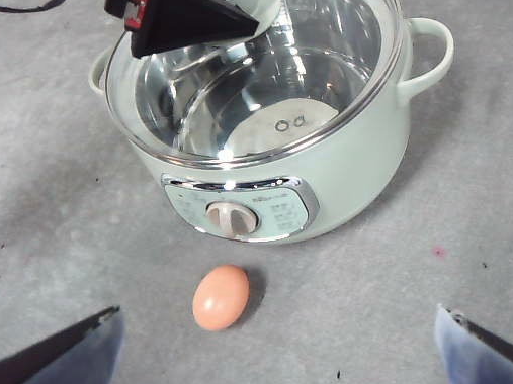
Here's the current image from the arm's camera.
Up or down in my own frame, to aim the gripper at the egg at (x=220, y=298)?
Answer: It's down in the gripper's frame.
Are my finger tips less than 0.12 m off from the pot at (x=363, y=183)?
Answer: No.
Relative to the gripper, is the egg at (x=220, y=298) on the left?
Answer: Yes.
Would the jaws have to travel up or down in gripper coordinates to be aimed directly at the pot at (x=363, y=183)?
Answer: Go down.
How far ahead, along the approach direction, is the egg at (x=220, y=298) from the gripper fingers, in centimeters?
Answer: About 21.1 cm along the axis.
